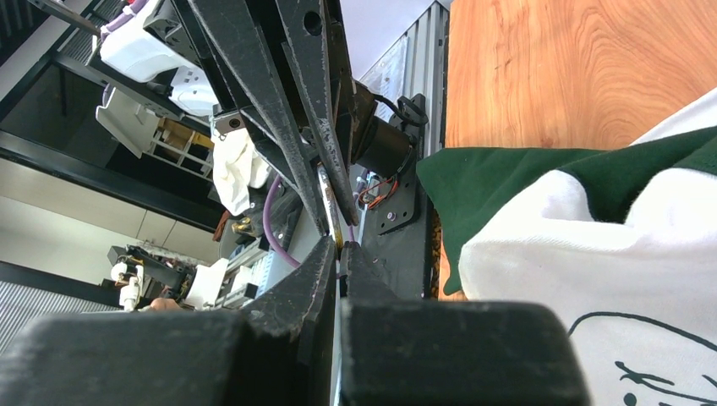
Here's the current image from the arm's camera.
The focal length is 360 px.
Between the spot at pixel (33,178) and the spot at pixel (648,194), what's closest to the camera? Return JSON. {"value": "spot at pixel (648,194)"}
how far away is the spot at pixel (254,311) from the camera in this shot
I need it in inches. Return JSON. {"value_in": 3}
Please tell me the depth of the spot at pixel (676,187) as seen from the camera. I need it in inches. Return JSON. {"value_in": 5}
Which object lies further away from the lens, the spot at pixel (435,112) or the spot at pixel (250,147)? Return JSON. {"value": "spot at pixel (250,147)"}
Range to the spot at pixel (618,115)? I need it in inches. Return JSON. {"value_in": 10}
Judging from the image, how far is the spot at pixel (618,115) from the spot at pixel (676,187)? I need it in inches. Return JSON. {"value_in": 7}
